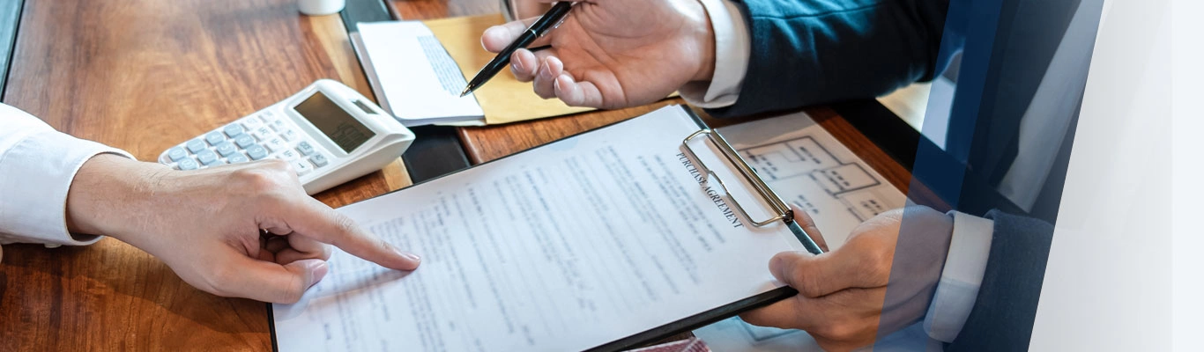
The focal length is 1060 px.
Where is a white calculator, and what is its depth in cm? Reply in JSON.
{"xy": [303, 137], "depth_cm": 74.7}
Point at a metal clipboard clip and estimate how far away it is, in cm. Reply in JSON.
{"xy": [756, 185], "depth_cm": 65.6}
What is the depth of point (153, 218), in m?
0.62
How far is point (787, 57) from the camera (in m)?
0.83
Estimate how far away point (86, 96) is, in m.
0.83
